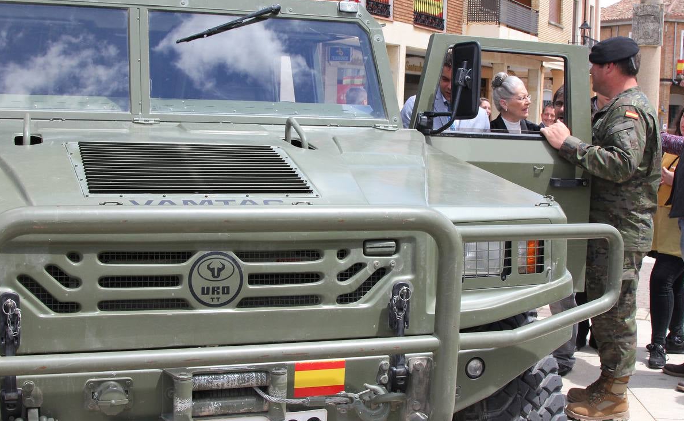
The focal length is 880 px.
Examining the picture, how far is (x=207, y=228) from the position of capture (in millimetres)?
2248

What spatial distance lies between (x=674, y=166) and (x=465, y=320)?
4373mm

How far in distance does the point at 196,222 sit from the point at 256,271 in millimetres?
303

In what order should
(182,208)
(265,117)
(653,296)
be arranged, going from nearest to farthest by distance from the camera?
(182,208)
(265,117)
(653,296)

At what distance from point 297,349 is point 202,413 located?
1.12ft

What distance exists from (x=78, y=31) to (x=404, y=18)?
53.7ft

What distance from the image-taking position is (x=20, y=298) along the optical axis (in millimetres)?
2315

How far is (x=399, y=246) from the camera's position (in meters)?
2.62

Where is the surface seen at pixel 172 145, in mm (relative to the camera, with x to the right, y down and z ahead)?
(-615, -237, 3165)

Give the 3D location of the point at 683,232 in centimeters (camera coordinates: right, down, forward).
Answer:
(194, 12, 498)

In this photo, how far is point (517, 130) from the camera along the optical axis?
4.89 m

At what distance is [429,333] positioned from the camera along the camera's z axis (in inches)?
104

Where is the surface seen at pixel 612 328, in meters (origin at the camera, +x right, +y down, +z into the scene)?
(1.34, 0.59, 4.36)

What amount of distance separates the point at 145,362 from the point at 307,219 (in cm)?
56

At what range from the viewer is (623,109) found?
4344 millimetres

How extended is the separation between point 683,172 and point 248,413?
11.2ft

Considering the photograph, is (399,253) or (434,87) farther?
(434,87)

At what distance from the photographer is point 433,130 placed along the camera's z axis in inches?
160

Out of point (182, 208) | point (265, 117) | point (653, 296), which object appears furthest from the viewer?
point (653, 296)

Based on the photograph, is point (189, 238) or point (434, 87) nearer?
point (189, 238)

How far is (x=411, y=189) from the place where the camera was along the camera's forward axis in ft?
9.48

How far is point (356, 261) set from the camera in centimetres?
258

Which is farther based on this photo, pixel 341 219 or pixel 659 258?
pixel 659 258
